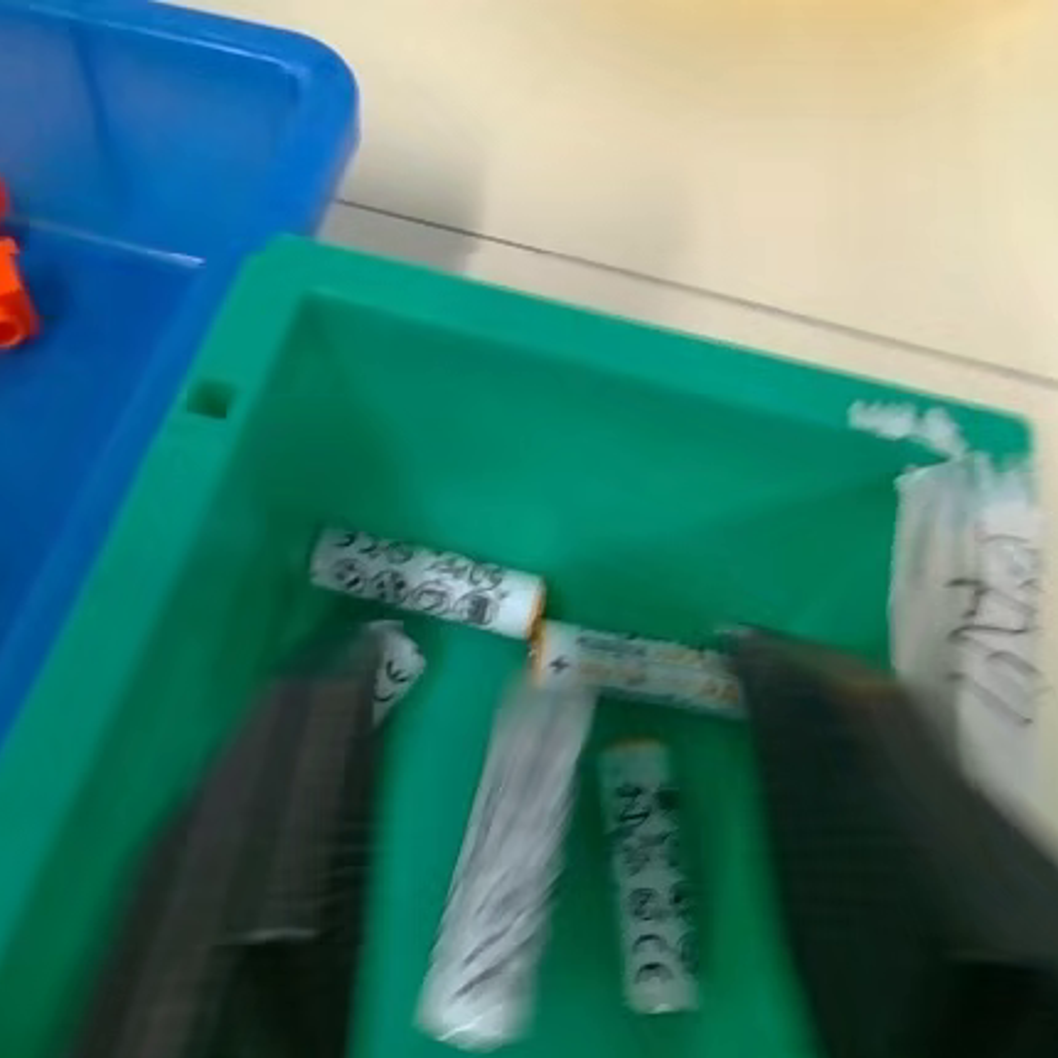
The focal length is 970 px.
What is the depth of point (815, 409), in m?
0.136
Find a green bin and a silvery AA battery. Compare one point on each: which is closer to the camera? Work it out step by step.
Green bin: pixel (579, 493), depth ≈ 16.5 cm
Silvery AA battery: pixel (404, 576), depth ≈ 18.7 cm
Depths: 16.5 < 18.7
Closer: green bin
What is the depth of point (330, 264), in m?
0.141
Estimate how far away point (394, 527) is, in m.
0.187
